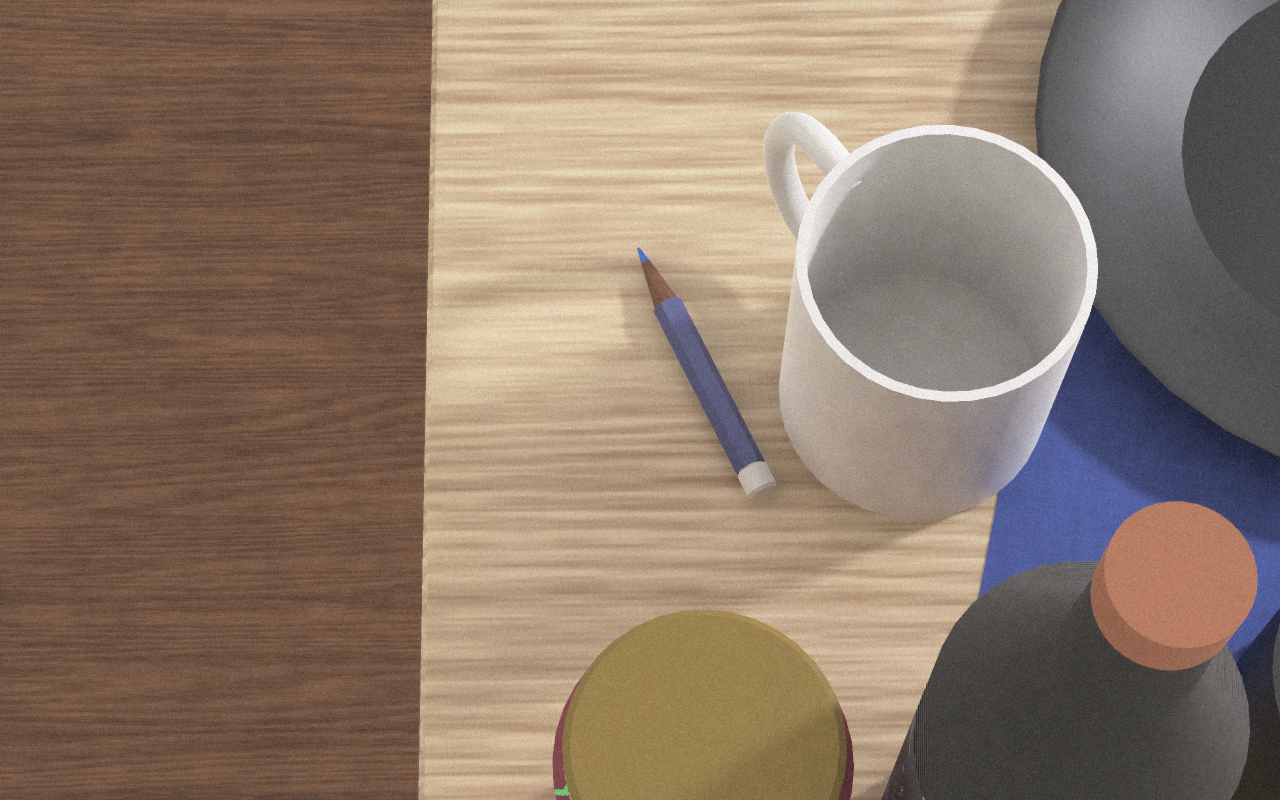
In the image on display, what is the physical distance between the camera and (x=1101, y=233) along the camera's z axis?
85.1 centimetres

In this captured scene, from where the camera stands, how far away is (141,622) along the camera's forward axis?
70.92 inches

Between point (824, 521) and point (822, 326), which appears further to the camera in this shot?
point (824, 521)

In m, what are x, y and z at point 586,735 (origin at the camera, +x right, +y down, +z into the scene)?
(-0.013, 0.084, 0.659)

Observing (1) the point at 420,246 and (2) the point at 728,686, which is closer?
(2) the point at 728,686

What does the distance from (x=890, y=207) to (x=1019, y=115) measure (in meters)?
0.099

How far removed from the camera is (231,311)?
1.882 meters

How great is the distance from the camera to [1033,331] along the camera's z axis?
83.8 centimetres

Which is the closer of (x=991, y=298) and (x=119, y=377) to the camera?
(x=991, y=298)

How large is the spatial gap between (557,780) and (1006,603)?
132 mm

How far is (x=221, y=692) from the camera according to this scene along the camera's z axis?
178.4 centimetres

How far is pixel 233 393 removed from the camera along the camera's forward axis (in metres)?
1.860

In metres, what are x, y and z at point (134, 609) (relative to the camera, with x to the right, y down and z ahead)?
(-0.346, 0.144, 1.805)

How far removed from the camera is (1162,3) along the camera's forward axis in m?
0.886

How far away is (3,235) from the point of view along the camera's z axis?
1903 millimetres

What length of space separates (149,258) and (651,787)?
1.308 m

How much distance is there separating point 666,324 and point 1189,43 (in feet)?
0.669
